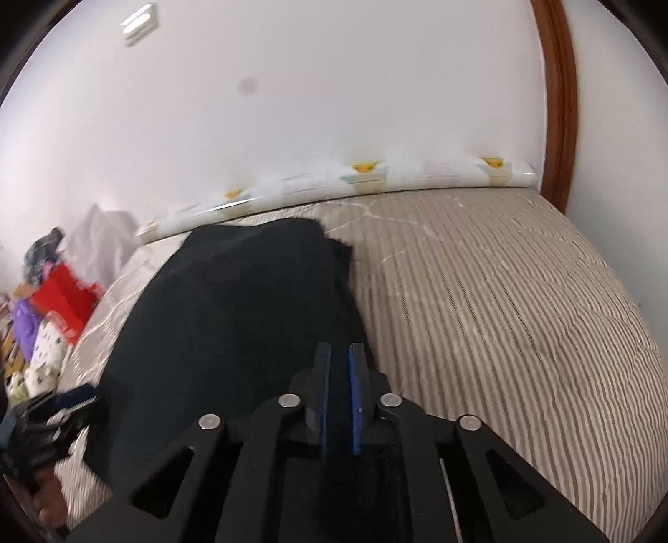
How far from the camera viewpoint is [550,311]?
0.650ft

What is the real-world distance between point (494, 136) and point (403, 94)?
0.687ft

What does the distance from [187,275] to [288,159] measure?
0.307m

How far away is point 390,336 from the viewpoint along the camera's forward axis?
0.706ft

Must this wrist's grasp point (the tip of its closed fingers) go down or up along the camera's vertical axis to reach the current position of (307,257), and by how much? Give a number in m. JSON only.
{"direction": "up", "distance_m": 0.057}

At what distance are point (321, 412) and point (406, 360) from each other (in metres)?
0.137

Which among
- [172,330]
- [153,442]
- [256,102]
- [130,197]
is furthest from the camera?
[130,197]

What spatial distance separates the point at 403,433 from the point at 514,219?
0.401 meters

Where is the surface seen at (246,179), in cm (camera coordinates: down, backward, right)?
(-20.3, -44.6, -18.3)

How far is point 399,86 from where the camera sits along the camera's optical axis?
343mm

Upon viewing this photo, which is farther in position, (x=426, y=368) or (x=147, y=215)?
(x=147, y=215)

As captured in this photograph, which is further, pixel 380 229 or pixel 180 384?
pixel 380 229

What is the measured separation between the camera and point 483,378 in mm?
168

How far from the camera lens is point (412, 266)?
27.8cm

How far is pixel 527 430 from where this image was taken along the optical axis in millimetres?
126

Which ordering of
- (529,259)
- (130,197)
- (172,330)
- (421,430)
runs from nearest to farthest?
(421,430) < (172,330) < (529,259) < (130,197)

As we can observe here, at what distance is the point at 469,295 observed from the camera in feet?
0.765

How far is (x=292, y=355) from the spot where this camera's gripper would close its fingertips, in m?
0.030

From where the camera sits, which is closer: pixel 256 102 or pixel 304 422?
pixel 304 422

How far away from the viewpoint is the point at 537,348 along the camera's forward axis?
0.567 feet

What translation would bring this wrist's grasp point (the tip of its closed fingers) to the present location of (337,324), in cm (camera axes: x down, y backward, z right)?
(-1.2, -2.4, -0.3)

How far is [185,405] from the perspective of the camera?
12.6 cm

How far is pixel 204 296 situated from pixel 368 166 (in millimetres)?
354

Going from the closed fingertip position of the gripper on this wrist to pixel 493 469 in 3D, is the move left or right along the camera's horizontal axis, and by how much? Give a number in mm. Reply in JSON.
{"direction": "right", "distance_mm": 42}

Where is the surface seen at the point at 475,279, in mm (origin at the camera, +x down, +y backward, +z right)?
(-4, -247, 146)

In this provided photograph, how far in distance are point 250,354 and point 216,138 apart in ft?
1.453

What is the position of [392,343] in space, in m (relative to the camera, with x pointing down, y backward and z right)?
(0.051, -0.209, 0.045)
